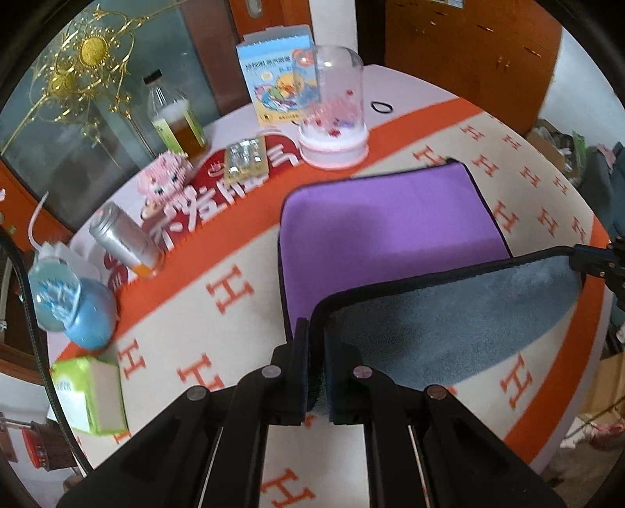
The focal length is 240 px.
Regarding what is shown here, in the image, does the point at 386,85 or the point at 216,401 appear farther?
the point at 386,85

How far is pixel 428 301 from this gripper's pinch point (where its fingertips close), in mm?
74

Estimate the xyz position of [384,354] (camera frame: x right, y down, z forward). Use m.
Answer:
(0.048, 0.059, 0.145)

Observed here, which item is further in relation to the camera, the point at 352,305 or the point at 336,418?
the point at 352,305

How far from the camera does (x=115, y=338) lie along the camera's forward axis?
242 millimetres

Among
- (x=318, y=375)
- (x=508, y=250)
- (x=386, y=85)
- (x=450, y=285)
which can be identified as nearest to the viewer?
(x=318, y=375)

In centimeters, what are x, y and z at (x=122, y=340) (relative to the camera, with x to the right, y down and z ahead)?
(-25.7, 10.2, 24.0)

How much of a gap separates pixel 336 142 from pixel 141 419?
0.437m

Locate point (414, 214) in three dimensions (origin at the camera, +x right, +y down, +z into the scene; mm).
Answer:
(124, -60, 266)

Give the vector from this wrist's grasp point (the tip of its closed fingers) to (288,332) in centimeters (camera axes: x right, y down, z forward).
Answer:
(-2.1, 3.0, 9.3)

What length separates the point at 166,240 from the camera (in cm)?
30.4

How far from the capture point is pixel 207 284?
0.863 feet

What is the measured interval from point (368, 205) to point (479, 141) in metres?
0.313

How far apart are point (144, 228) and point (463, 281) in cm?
42.6

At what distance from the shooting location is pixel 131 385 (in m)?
0.212

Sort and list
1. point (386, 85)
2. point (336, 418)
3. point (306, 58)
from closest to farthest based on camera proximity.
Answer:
point (336, 418), point (306, 58), point (386, 85)

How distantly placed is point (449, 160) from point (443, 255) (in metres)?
0.181

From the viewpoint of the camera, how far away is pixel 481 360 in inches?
6.77

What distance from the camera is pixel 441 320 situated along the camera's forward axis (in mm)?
145

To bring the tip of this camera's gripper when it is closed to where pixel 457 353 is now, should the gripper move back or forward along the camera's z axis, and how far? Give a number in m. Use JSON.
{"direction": "forward", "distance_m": 0.032}

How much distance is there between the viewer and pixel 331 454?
0.171 metres

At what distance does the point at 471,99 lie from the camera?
1.173 metres

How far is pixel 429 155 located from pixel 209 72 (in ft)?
1.681

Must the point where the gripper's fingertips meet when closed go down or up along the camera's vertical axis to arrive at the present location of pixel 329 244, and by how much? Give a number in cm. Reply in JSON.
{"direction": "up", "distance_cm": 5.7}

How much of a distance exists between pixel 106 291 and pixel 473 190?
0.535 m

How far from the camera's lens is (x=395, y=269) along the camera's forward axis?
0.240 metres

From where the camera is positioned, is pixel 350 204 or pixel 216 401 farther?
pixel 350 204
